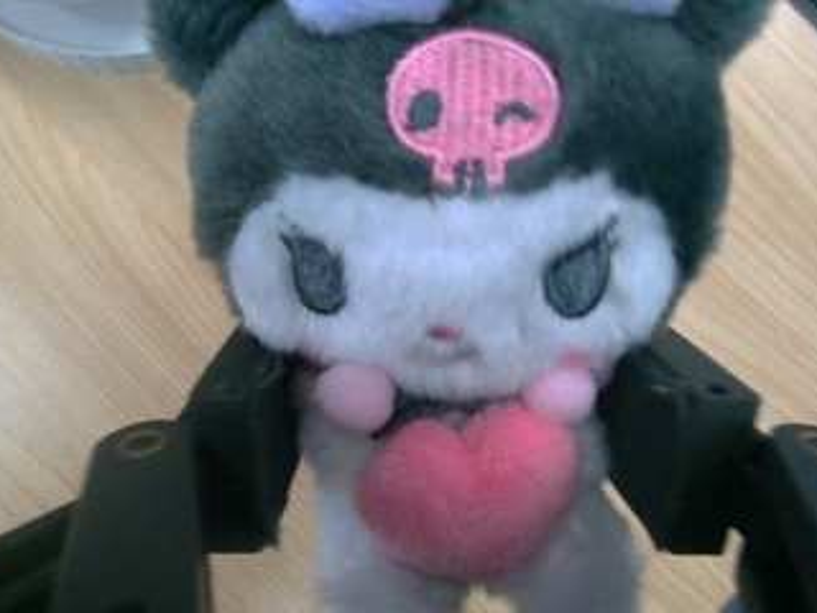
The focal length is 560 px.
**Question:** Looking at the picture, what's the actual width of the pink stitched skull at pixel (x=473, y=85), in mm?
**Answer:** 18 mm.

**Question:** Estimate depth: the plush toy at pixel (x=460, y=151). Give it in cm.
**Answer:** 6.5 cm.

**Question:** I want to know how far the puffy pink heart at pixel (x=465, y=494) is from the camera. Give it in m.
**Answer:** 0.076 m.

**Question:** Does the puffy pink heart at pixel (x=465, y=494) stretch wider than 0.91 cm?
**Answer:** Yes.

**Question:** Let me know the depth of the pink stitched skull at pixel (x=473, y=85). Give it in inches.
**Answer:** 2.5 in.

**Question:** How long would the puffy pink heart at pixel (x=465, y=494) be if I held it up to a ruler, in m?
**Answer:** 0.031 m.

